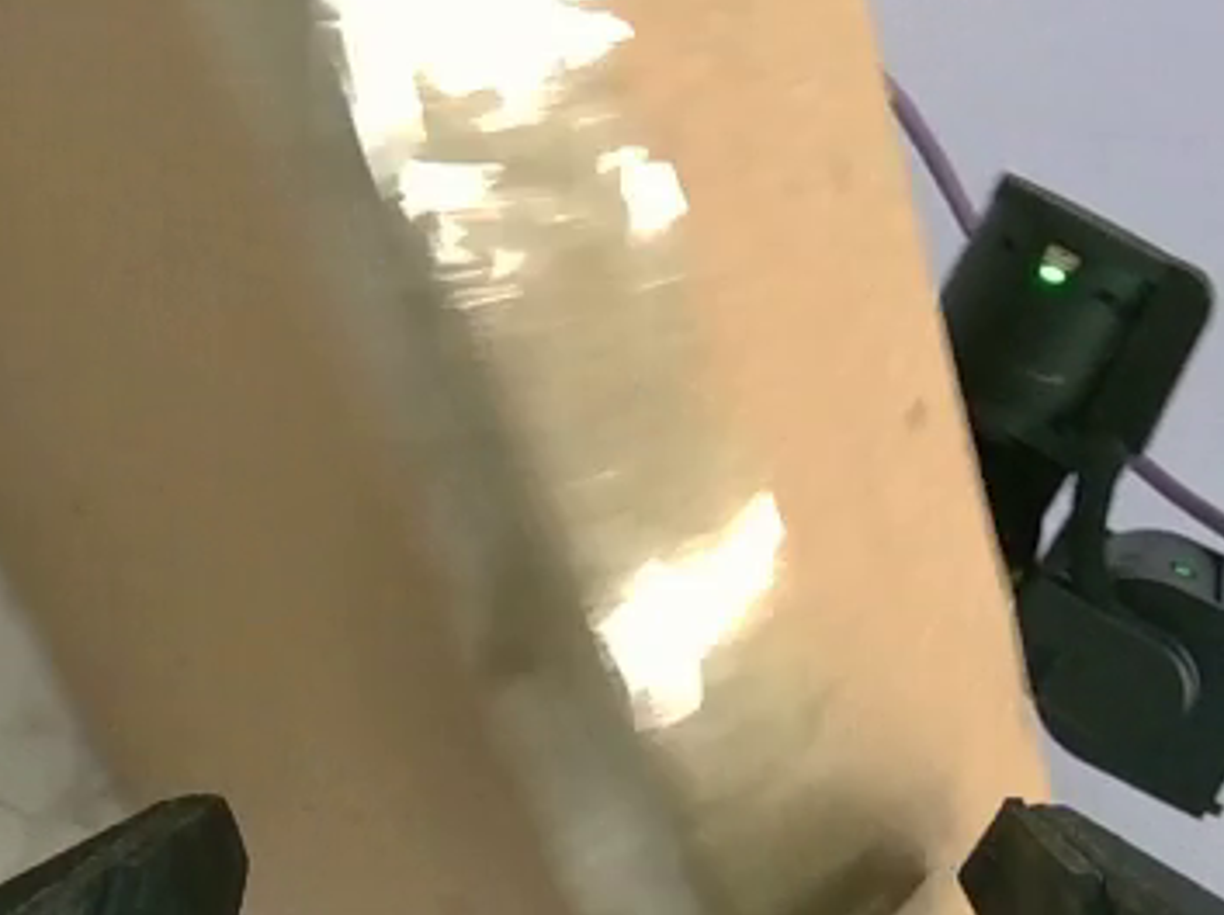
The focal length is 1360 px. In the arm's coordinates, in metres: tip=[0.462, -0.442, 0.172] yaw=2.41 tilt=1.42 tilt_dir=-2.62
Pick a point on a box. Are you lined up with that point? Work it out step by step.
Box: pixel (566, 299)
Spot straight below the gripper: (612, 833)
Error right in the picture ≈ -0.044 m
Error up in the picture ≈ 0.036 m
Picture right, in the arm's axes = (cos(yaw), sin(yaw)) = (cos(2.41), sin(2.41)) = (-0.744, 0.668)
Picture up, in the arm's axes = (-sin(yaw), cos(yaw)) = (-0.668, -0.744)
Move = error right * picture right + error up * picture up = -0.044 * (-0.744, 0.668) + 0.036 * (-0.668, -0.744) = (0.009, -0.056) m
Target = tip + move = (0.462, -0.442) + (0.009, -0.056) = (0.471, -0.498) m
Length of the move = sqrt(0.009^2 + (-0.056)^2) = 0.057 m
Lined up (within 0.02 m)? 0.057 >= 0.02, so no
